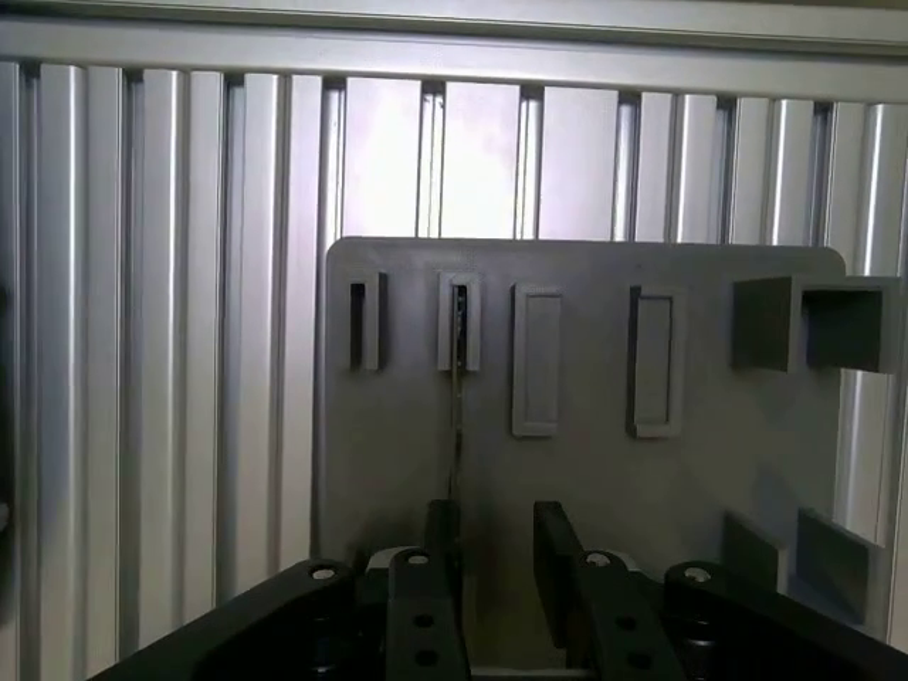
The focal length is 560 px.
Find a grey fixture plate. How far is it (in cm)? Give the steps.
Location: (742, 446)
Edges: (319, 448), (834, 460)
Size in the image = √((834 - 319)² + (460 - 448)²) = 515 px
Physical size ≈ 20.9 cm
Depth = focal length · physical size / size in the image = 560 · 20.9 / 515 = 22.7 cm
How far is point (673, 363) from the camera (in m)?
0.21
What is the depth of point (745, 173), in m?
0.23
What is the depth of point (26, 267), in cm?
22.2
